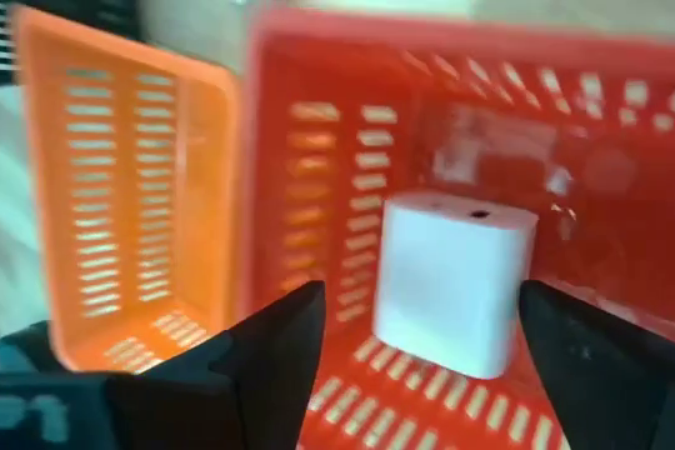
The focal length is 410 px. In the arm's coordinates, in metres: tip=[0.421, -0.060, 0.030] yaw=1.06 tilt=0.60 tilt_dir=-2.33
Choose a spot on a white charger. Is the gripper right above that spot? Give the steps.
White charger: at (455, 281)
Spot straight below the gripper: (426, 300)
Error right in the picture ≈ 0.009 m
Error up in the picture ≈ 0.008 m
Picture right, in the arm's axes = (cos(yaw), sin(yaw)) = (cos(1.06), sin(1.06)) = (0.489, 0.872)
Picture up, in the arm's axes = (-sin(yaw), cos(yaw)) = (-0.872, 0.489)
Move = error right × picture right + error up × picture up = 0.009 × (0.489, 0.872) + 0.008 × (-0.872, 0.489) = (-0.003, 0.012) m
New position = tip + move = (0.421, -0.060) + (-0.003, 0.012) = (0.418, -0.048) m
Distance to move = √((-0.003)² + 0.012²) = 0.012 m
Lined up (within 0.02 m)? 0.012 < 0.02, so yes
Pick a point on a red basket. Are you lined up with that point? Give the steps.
Red basket: at (636, 164)
Spot straight below the gripper: (426, 300)
Error right in the picture ≈ 0.044 m
Error up in the picture ≈ 0.035 m
Picture right, in the arm's axes = (cos(yaw), sin(yaw)) = (cos(1.06), sin(1.06)) = (0.489, 0.872)
Picture up, in the arm's axes = (-sin(yaw), cos(yaw)) = (-0.872, 0.489)
Move = error right × picture right + error up × picture up = 0.044 × (0.489, 0.872) + 0.035 × (-0.872, 0.489) = (-0.009, 0.055) m
New position = tip + move = (0.421, -0.060) + (-0.009, 0.055) = (0.412, -0.005) m
Distance to move = √((-0.009)² + 0.055²) = 0.056 m
Lined up (within 0.02 m)? 0.056 ≥ 0.02, so no
